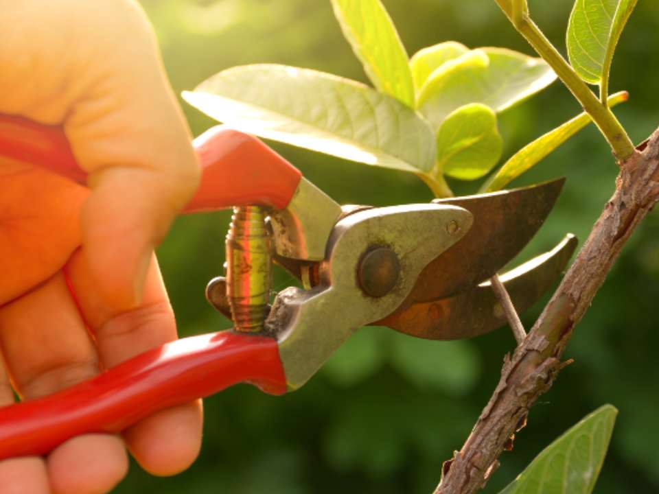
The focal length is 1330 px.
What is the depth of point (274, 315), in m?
0.387
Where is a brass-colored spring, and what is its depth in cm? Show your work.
Position in the image: (248, 267)
Edge pixels: (248, 206), (248, 331)
Size in pixels = 331 - 206 = 125 px
True size: about 3.5 cm
Depth = focal length * true size / size in pixels = 1330 * 3.5 / 125 = 37.2 cm
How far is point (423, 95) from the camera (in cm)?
41.6
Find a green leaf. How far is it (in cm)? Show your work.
Position in the image: (318, 115)
Edge pixels: (185, 92), (434, 145)
Size in pixels = sqrt((434 - 185)^2 + (145 - 92)^2) = 255 px
True size: about 7.4 cm
Depth = focal length * true size / size in pixels = 1330 * 7.4 / 255 = 38.6 cm
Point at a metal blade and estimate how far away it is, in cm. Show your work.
Position in the image: (483, 300)
Edge pixels: (373, 324), (574, 248)
Size in pixels = sqrt((574 - 373)^2 + (324 - 248)^2) = 215 px
True size: about 6.7 cm
Depth = focal length * true size / size in pixels = 1330 * 6.7 / 215 = 41.4 cm
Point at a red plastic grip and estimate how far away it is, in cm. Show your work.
Position in the image: (241, 172)
Edge pixels: (198, 160), (298, 184)
Size in pixels = sqrt((298 - 198)^2 + (184 - 160)^2) = 103 px
True size: about 2.8 cm
Depth = focal length * true size / size in pixels = 1330 * 2.8 / 103 = 36.2 cm
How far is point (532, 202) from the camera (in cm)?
40.7
